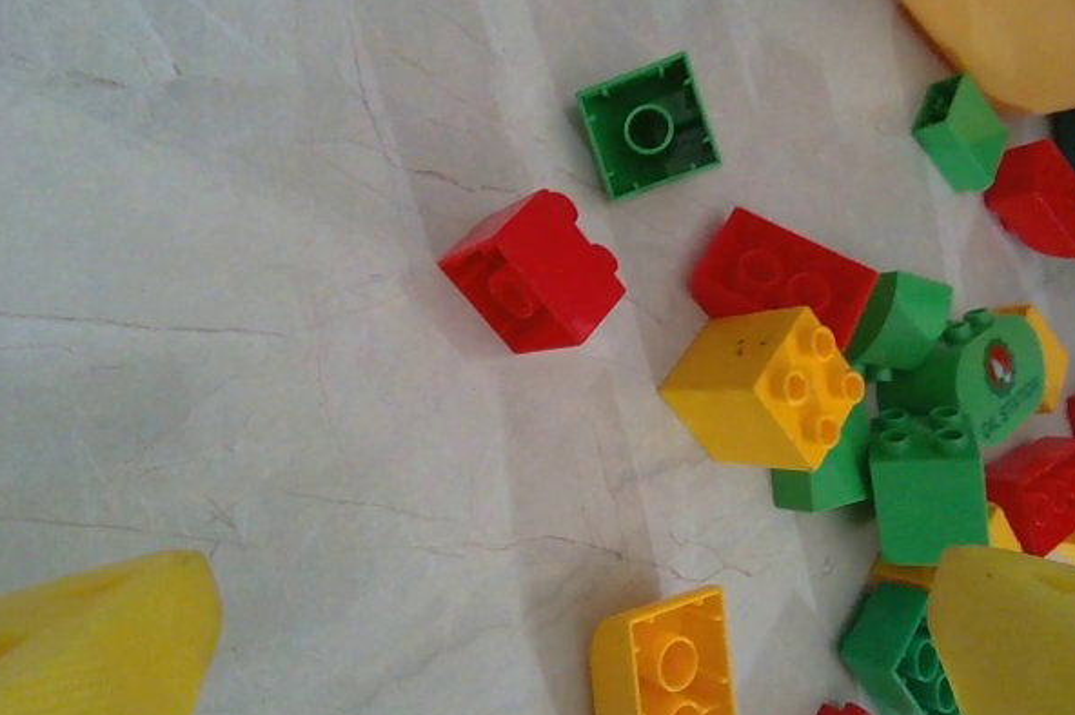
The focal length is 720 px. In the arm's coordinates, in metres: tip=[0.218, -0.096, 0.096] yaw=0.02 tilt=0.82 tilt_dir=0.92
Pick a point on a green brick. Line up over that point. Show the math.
Green brick: at (927, 461)
Spot straight below the gripper: (368, 521)
Error right in the picture ≈ 0.158 m
Error up in the picture ≈ 0.010 m
Picture right, in the arm's axes = (cos(yaw), sin(yaw)) = (cos(0.02), sin(0.02)) = (1.000, 0.020)
Picture up, in the arm's axes = (-sin(yaw), cos(yaw)) = (-0.020, 1.000)
Move = error right × picture right + error up × picture up = 0.158 × (1.000, 0.020) + 0.010 × (-0.020, 1.000) = (0.158, 0.013) m
Target = tip + move = (0.218, -0.096) + (0.158, 0.013) = (0.376, -0.083) m
Distance to move = √(0.158² + 0.013²) = 0.159 m
Lined up to begin with (within 0.02 m)? 0.159 ≥ 0.02, so no
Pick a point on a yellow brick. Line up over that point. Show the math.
Yellow brick: at (765, 389)
Spot straight below the gripper: (368, 521)
Error right in the picture ≈ 0.088 m
Error up in the picture ≈ 0.030 m
Picture right, in the arm's axes = (cos(yaw), sin(yaw)) = (cos(0.02), sin(0.02)) = (1.000, 0.020)
Picture up, in the arm's axes = (-sin(yaw), cos(yaw)) = (-0.020, 1.000)
Move = error right × picture right + error up × picture up = 0.088 × (1.000, 0.020) + 0.030 × (-0.020, 1.000) = (0.087, 0.032) m
Target = tip + move = (0.218, -0.096) + (0.087, 0.032) = (0.305, -0.064) m
Distance to move = √(0.087² + 0.032²) = 0.093 m
Lined up to begin with (within 0.02 m)? 0.093 ≥ 0.02, so no
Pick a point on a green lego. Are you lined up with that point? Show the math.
Green lego: at (647, 126)
Spot straight below the gripper: (368, 521)
Error right in the picture ≈ 0.068 m
Error up in the picture ≈ 0.104 m
Picture right, in the arm's axes = (cos(yaw), sin(yaw)) = (cos(0.02), sin(0.02)) = (1.000, 0.020)
Picture up, in the arm's axes = (-sin(yaw), cos(yaw)) = (-0.020, 1.000)
Move = error right × picture right + error up × picture up = 0.068 × (1.000, 0.020) + 0.104 × (-0.020, 1.000) = (0.066, 0.105) m
Target = tip + move = (0.218, -0.096) + (0.066, 0.105) = (0.284, 0.009) m
Distance to move = √(0.066² + 0.105²) = 0.124 m
Lined up (within 0.02 m)? 0.124 ≥ 0.02, so no
